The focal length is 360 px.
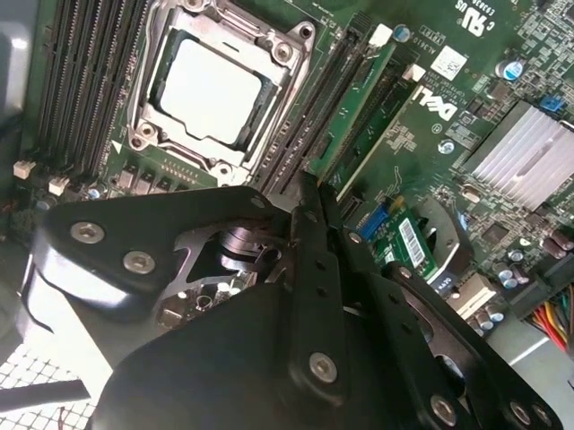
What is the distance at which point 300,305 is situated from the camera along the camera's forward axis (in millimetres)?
78

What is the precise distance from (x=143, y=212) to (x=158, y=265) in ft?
0.061

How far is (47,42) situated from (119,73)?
0.123 ft

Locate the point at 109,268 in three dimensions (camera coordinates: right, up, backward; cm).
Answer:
(-3.5, -1.1, -7.0)

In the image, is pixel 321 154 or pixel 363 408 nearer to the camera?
pixel 363 408

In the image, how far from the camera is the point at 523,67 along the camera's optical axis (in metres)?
0.167

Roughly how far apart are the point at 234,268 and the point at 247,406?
0.054 metres

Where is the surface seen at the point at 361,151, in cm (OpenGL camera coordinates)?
(3.9, 3.1, -18.2)

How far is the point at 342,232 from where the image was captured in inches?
5.25

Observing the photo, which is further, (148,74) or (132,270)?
(148,74)

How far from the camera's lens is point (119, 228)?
0.262ft

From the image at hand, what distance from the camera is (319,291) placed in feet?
0.285

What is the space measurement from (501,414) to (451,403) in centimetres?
2.1

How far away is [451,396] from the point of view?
0.071m

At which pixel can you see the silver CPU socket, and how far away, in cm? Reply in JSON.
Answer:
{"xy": [210, 85], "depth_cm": 17.5}

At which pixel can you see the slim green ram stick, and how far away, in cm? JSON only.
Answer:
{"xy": [353, 113], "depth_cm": 16.6}

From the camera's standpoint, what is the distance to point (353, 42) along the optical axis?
0.158 metres

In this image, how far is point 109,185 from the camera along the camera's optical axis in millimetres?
217

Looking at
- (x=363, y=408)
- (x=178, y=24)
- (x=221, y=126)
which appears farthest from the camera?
(x=221, y=126)
